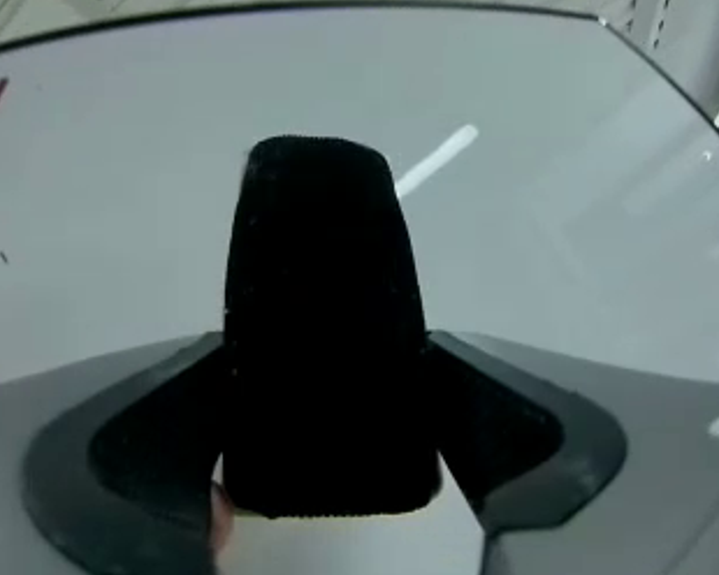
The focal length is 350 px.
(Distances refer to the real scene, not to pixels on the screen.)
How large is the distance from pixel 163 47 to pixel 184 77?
0.058 meters

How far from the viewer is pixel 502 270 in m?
0.212

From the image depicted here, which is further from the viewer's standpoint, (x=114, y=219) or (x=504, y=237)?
(x=504, y=237)

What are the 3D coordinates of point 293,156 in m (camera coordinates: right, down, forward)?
(-0.022, -0.042, 0.108)

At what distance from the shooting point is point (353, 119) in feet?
0.778

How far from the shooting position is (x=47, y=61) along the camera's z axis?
207mm

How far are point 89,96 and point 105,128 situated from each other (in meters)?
0.049

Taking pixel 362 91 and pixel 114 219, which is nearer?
pixel 114 219

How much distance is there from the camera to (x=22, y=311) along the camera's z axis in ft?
0.492

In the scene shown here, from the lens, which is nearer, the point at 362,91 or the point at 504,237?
the point at 504,237

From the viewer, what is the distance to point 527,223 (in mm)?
228

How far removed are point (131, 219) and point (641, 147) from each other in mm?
451

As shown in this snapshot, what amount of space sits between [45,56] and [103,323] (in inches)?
11.44

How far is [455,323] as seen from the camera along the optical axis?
0.196 m

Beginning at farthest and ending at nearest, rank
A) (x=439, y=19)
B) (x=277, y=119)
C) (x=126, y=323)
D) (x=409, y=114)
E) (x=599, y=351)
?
1. (x=439, y=19)
2. (x=409, y=114)
3. (x=277, y=119)
4. (x=599, y=351)
5. (x=126, y=323)

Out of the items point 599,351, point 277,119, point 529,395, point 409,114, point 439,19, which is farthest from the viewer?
point 439,19

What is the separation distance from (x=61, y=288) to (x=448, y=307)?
0.213 m

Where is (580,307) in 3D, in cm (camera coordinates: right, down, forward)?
(13.8, 1.9, 21.2)

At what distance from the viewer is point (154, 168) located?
0.194 metres

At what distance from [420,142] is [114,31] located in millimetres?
324

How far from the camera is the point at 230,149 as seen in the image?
0.209 metres

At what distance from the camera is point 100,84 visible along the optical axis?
0.209 meters

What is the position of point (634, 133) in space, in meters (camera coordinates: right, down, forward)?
(0.297, -0.139, 0.299)
